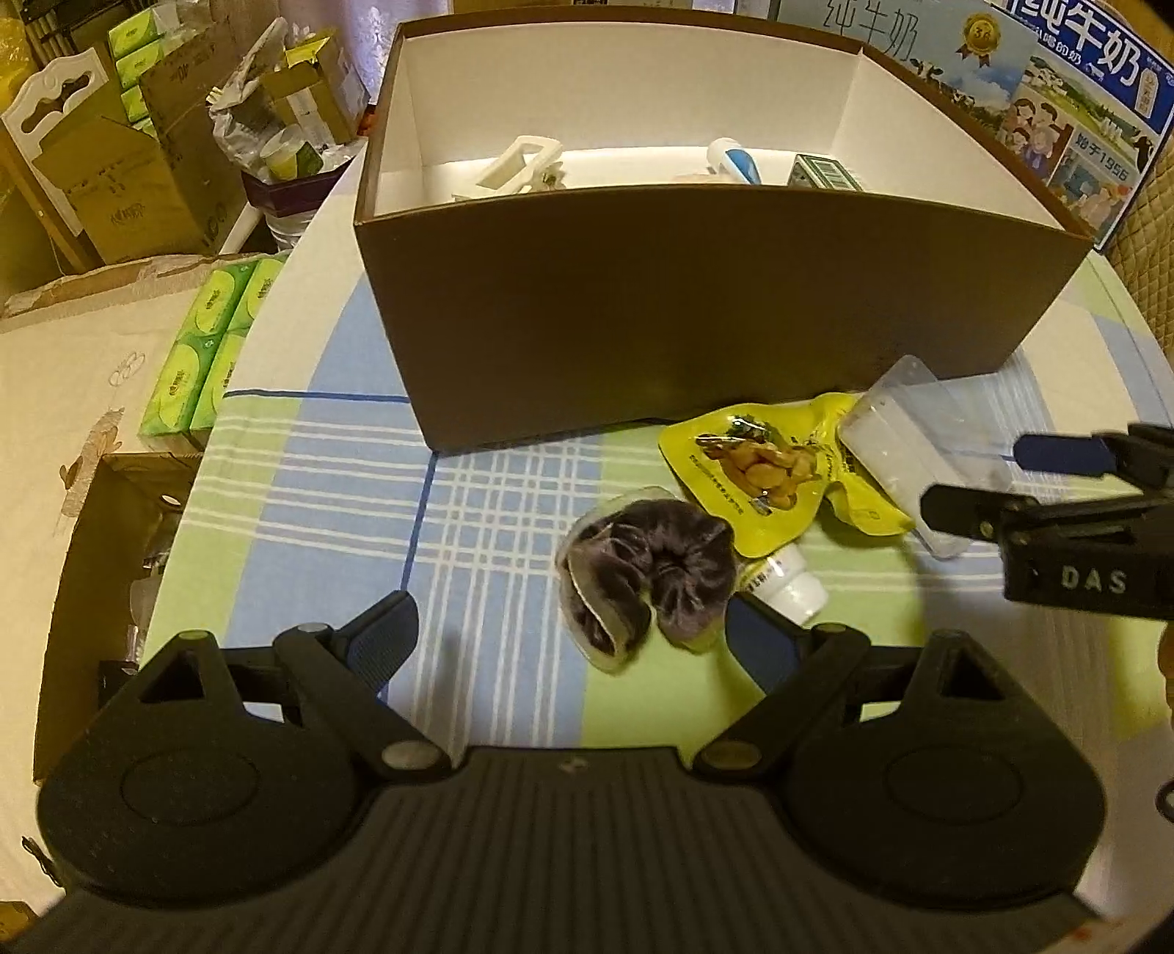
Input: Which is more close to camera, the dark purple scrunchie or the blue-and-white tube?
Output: Of the dark purple scrunchie and the blue-and-white tube, nearest the camera position is the dark purple scrunchie.
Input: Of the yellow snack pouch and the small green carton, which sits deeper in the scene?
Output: Out of the yellow snack pouch and the small green carton, the one further from the camera is the small green carton.
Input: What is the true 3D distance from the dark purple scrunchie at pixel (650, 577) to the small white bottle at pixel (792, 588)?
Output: The dark purple scrunchie and the small white bottle sit about 52 millimeters from each other.
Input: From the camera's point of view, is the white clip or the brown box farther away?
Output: Between the brown box and the white clip, the one lying at greater depth is the white clip.
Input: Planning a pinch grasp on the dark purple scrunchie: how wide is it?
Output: The dark purple scrunchie has a width of 63 millimeters.
